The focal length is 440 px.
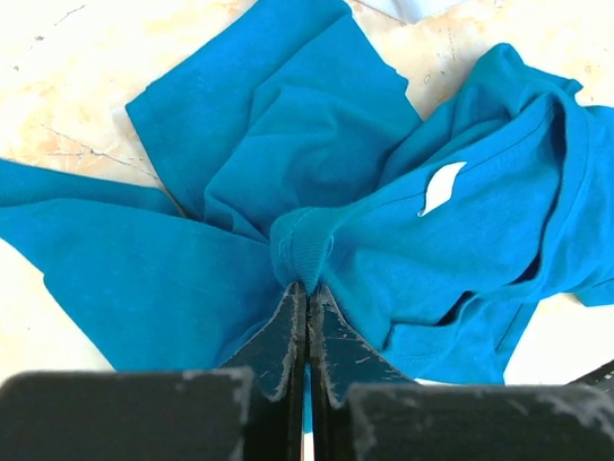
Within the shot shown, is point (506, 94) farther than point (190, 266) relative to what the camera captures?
Yes

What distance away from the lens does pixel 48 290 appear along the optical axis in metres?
0.20

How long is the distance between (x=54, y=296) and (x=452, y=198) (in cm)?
19.1

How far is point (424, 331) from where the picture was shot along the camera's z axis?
0.22 meters

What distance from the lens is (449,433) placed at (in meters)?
0.03

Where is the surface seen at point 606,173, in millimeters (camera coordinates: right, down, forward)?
(167, -32, 244)

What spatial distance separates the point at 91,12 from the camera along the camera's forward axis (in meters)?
0.22

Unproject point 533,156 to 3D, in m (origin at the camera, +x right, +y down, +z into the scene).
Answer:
(0.121, -0.039, 0.235)

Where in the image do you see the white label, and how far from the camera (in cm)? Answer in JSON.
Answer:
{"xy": [441, 186], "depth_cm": 21.6}

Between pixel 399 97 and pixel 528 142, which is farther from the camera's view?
pixel 399 97

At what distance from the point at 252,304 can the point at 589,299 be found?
23.7 cm

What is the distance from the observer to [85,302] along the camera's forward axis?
19.1 centimetres

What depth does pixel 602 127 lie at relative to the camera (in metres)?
0.24

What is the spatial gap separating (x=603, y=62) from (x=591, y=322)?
0.642ft

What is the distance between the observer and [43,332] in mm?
200

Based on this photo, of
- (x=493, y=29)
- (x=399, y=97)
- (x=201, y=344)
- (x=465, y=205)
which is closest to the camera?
(x=201, y=344)

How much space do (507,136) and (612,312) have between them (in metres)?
0.19

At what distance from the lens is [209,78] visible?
0.21 m
